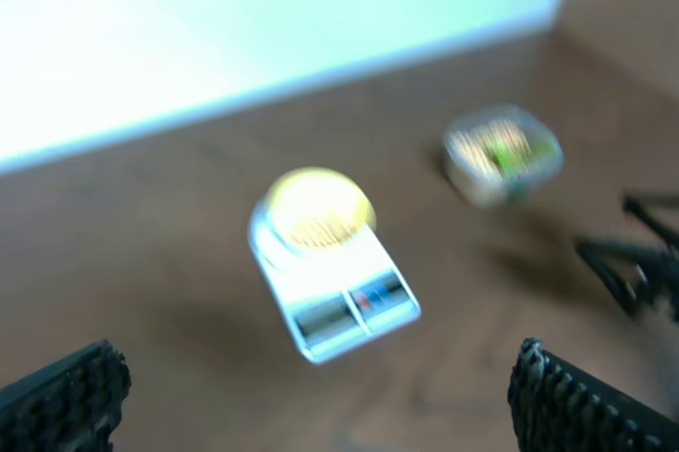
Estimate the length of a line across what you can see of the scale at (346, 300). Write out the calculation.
Real size ≈ 15.2 cm
Edge pixels: (272, 291), (379, 241)
Apparent size = √((379 − 272)² + (291 − 241)²) = 118 px
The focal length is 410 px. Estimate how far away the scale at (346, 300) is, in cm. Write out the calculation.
Depth = focal length × real size ÷ apparent size = 410 × 15.2 ÷ 118 = 52.8 cm
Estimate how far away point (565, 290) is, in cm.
53.0
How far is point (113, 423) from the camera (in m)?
0.092
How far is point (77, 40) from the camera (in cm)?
54.0
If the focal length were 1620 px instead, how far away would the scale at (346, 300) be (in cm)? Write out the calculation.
Depth = focal length × real size ÷ apparent size = 1620 × 15.2 ÷ 118 = 208.7 cm
